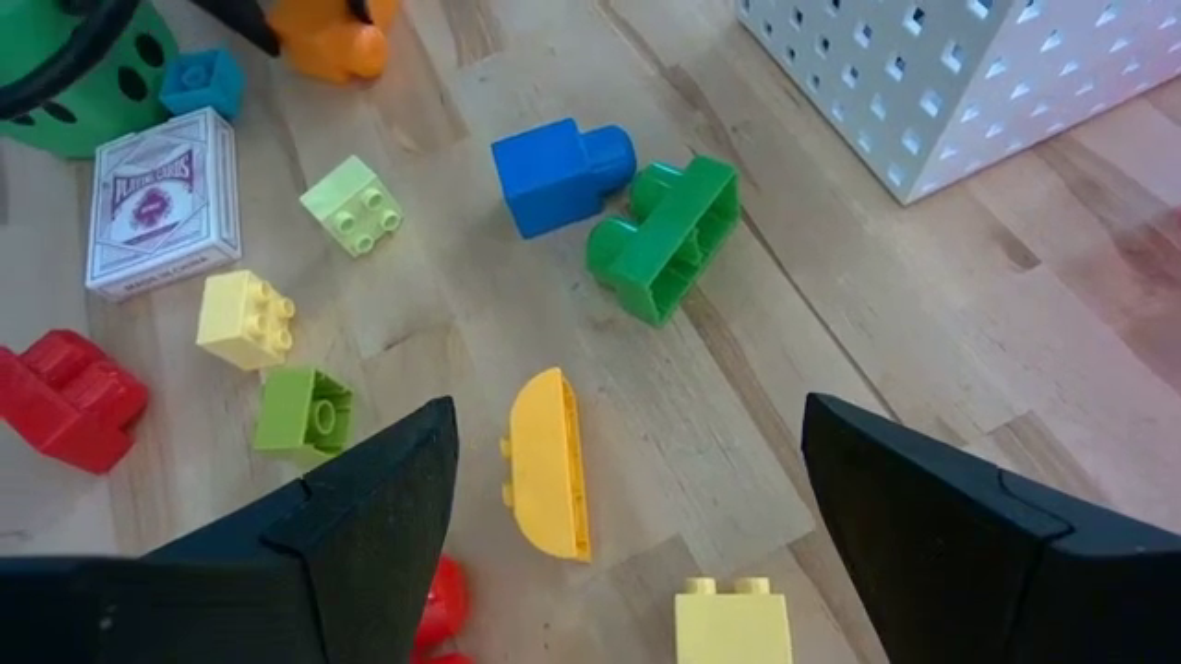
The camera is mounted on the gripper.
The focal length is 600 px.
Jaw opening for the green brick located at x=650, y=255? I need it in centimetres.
4.1 cm
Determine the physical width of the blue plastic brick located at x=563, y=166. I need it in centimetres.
5.8 cm
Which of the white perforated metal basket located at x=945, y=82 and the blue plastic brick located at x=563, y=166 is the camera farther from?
the blue plastic brick
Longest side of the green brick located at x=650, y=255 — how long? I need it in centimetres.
6.6 cm
